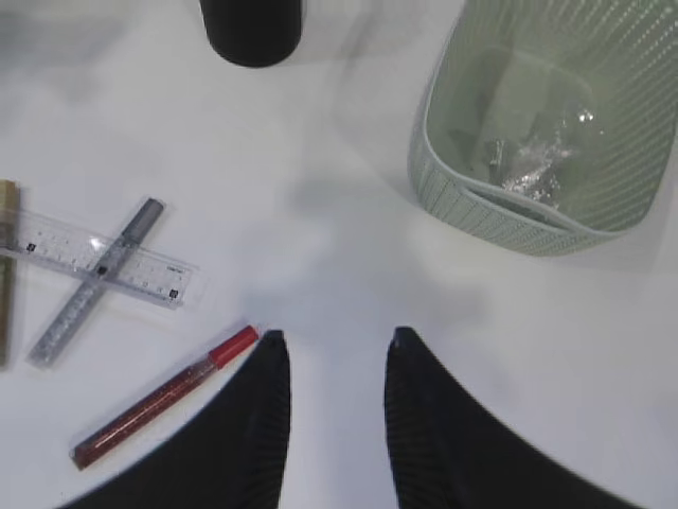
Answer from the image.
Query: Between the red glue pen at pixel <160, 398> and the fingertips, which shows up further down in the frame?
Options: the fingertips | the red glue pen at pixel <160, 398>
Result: the red glue pen at pixel <160, 398>
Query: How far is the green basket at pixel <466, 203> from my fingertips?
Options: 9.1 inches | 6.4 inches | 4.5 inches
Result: 9.1 inches
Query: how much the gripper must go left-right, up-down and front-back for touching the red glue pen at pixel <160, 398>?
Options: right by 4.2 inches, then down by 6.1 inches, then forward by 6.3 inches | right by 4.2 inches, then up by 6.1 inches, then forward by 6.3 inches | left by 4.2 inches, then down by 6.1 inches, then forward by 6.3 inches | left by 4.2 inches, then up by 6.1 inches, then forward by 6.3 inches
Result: left by 4.2 inches, then down by 6.1 inches, then forward by 6.3 inches
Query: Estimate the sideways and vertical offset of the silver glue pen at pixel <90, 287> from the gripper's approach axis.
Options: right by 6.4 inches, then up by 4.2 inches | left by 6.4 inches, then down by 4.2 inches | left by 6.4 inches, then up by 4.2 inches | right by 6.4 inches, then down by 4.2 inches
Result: left by 6.4 inches, then down by 4.2 inches
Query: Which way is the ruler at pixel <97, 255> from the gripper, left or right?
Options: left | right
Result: left
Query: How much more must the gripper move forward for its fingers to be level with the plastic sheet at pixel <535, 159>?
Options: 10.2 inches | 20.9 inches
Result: 10.2 inches
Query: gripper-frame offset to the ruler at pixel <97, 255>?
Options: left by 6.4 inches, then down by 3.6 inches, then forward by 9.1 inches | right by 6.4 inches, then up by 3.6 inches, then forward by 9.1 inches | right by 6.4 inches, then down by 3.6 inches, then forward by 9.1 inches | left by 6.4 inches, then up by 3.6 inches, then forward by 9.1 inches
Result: left by 6.4 inches, then down by 3.6 inches, then forward by 9.1 inches
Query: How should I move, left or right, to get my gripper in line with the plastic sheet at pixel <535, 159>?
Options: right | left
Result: right
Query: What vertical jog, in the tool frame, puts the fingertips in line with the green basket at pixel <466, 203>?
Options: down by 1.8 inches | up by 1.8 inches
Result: down by 1.8 inches
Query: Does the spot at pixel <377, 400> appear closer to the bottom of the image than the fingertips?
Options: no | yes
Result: yes
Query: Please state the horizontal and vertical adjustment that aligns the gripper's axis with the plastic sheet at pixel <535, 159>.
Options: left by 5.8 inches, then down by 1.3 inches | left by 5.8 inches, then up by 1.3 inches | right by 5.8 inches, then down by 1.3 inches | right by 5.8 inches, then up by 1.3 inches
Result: right by 5.8 inches, then down by 1.3 inches
